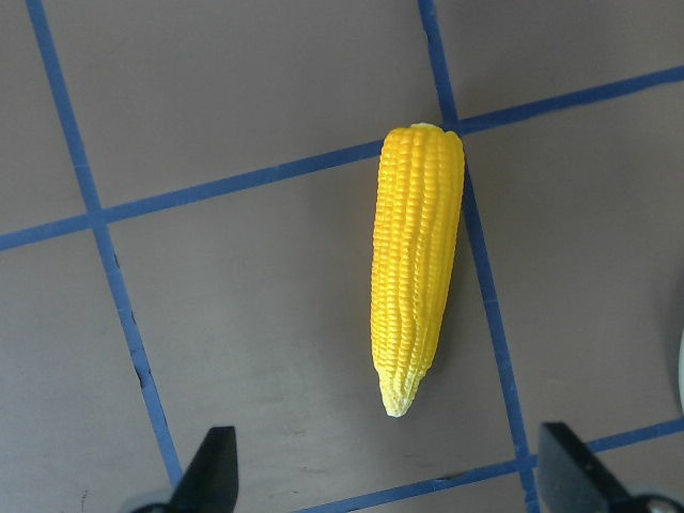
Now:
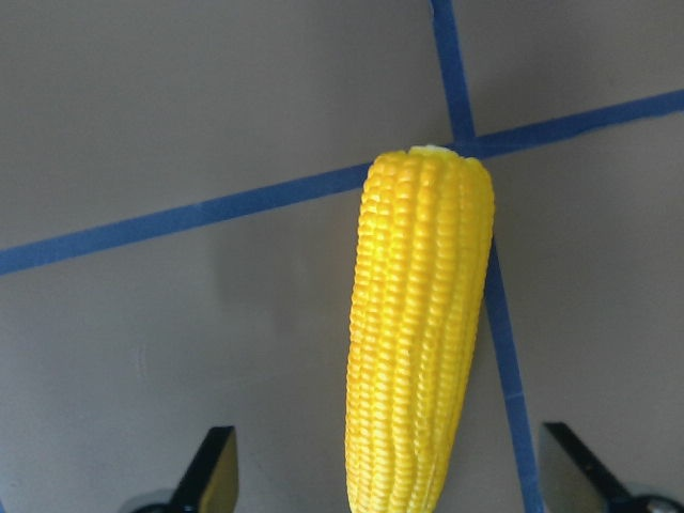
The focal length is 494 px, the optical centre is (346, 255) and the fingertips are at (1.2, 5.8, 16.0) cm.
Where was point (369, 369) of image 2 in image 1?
[384, 264]
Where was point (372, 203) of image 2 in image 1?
[385, 159]
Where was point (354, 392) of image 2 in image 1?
[375, 283]
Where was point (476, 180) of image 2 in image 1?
[449, 143]
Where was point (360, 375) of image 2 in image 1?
[379, 269]
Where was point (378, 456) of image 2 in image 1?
[390, 321]
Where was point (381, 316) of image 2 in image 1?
[391, 229]
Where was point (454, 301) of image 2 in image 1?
[436, 218]
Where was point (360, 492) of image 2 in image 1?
[380, 349]
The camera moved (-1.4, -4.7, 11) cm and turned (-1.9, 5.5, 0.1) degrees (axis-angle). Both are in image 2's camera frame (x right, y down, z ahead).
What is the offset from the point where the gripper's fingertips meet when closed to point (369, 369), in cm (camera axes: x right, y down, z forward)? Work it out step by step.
In image 1: (384, 264)
Lens distortion: small
Without the rotation = (384, 264) rotated by (1.9, -5.5, -0.1) degrees = (336, 248)
Disparity in y = 248 - 369 = -121 px
Pixels from centre = 248 - 255 = -7 px
Depth = (focal length · move down - pixels from centre · move ahead) / disparity = (494 · (-4.7) - (-7) · 11) / (-121) = (-2321.8 - (-77)) / (-121) = -2244.8 / (-121) = 18.6 cm
Right of the camera = (x - centre x) · depth / focal length = (369 - 346) · 18.6 / 494 = 0.9 cm
Down from the camera = (y - centre y) · depth / focal length = (369 - 255) · 18.6 / 494 = 4.3 cm
From the fingertips = (right, down, depth) - fingertips = (0.9, 4.3, 18.6) - (1.2, 5.8, 16.0) = (-0.3, -1.5, 2.6) cm
If I closed now, would that point be between the fingertips? no
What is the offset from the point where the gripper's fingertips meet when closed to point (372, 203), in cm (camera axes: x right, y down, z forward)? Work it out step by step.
In image 1: (385, 159)
Lens distortion: small
Without the rotation = (385, 159) rotated by (1.9, -5.5, -0.1) degrees = (337, 142)
Disparity in y = 142 - 203 = -61 px
Pixels from centre = 142 - 255 = -113 px
Depth = (focal length · move down - pixels from centre · move ahead) / disparity = (494 · (-4.7) - (-113) · 11) / (-61) = (-2321.8 - (-1243)) / (-61) = -1078.8 / (-61) = 17.7 cm
Right of the camera = (x - centre x) · depth / focal length = (372 - 346) · 17.7 / 494 = 0.9 cm
Down from the camera = (y - centre y) · depth / focal length = (203 - 255) · 17.7 / 494 = -1.9 cm
From the fingertips = (right, down, depth) - fingertips = (0.9, -1.9, 17.7) - (1.2, 5.8, 16.0) = (-0.3, -7.7, 1.7) cm
If I closed now, would that point be between the fingertips? no
